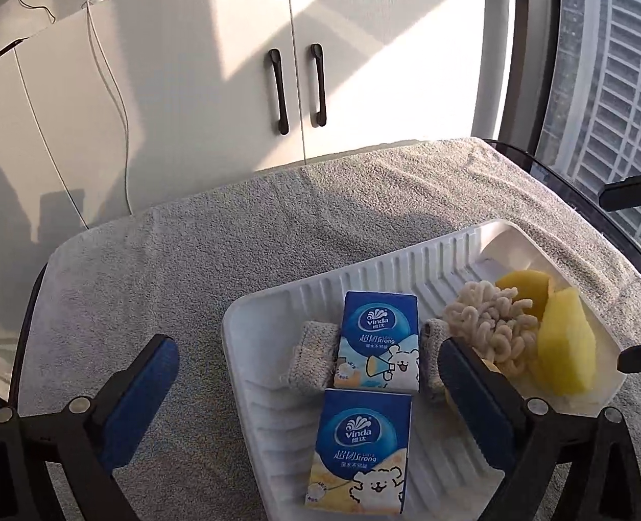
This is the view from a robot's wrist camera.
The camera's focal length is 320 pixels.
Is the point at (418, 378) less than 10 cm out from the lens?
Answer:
nope
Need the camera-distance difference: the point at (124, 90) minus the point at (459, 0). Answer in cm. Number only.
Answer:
-6.1
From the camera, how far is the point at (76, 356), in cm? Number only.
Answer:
21.2
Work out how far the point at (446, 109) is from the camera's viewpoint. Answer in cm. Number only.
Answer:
52.4
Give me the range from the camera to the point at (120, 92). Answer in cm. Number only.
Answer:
30.9
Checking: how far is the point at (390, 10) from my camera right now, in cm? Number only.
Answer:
36.2
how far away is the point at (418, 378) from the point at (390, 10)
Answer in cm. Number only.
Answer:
49.0
